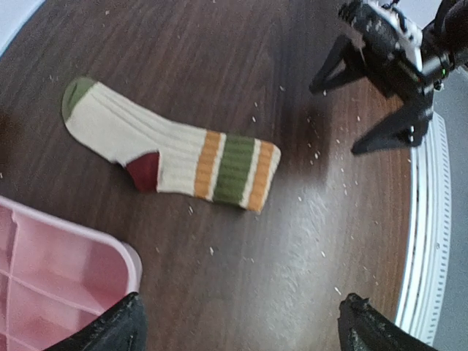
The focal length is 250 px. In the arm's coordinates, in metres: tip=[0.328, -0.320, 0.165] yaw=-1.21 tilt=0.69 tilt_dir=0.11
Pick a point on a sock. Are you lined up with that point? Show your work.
Sock: pixel (170, 156)
Going straight down, the gripper lands at: (211, 270)
Offset right in the picture ≈ -0.049 m
Offset up in the picture ≈ 0.117 m
Picture right, in the arm's axes = (cos(yaw), sin(yaw)) = (cos(-1.21), sin(-1.21)) = (0.353, -0.936)
Picture up, in the arm's axes = (-sin(yaw), cos(yaw)) = (0.936, 0.353)
Move = offset right * picture right + offset up * picture up = -0.049 * (0.353, -0.936) + 0.117 * (0.936, 0.353) = (0.092, 0.087) m
Goal = tip + move = (0.328, -0.320) + (0.092, 0.087) = (0.420, -0.233) m
Distance to move = sqrt(0.092^2 + 0.087^2) = 0.127 m
Lined up (within 0.02 m)? 0.127 >= 0.02, so no
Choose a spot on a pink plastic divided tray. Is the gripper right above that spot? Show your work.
Pink plastic divided tray: pixel (66, 270)
Going straight down, the gripper lands at: (211, 270)
Offset right in the picture ≈ -0.157 m
Offset up in the picture ≈ -0.013 m
Picture right, in the arm's axes = (cos(yaw), sin(yaw)) = (cos(-1.21), sin(-1.21)) = (0.353, -0.936)
Picture up, in the arm's axes = (-sin(yaw), cos(yaw)) = (0.936, 0.353)
Move = offset right * picture right + offset up * picture up = -0.157 * (0.353, -0.936) + (-0.013) * (0.936, 0.353) = (-0.068, 0.142) m
Goal = tip + move = (0.328, -0.320) + (-0.068, 0.142) = (0.260, -0.178) m
Distance to move = sqrt((-0.068)^2 + 0.142^2) = 0.157 m
Lined up (within 0.02 m)? 0.157 >= 0.02, so no
